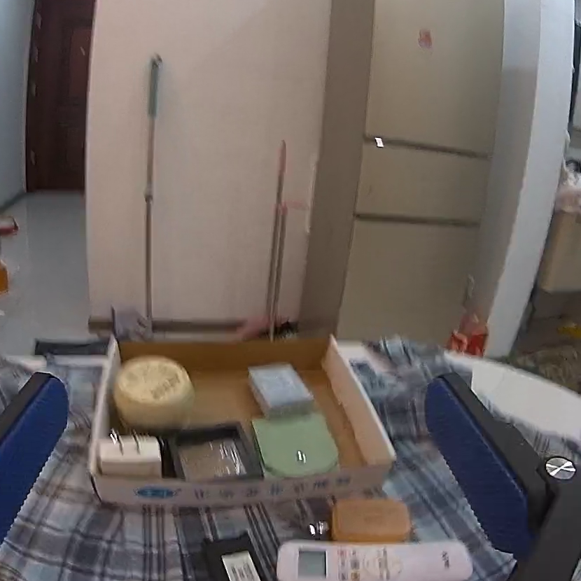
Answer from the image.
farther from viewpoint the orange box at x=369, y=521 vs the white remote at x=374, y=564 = The orange box
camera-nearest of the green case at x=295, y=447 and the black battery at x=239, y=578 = The black battery
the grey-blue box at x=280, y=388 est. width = 52 millimeters
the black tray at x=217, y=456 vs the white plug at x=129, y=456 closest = The white plug
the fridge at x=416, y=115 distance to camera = 1252 millimeters
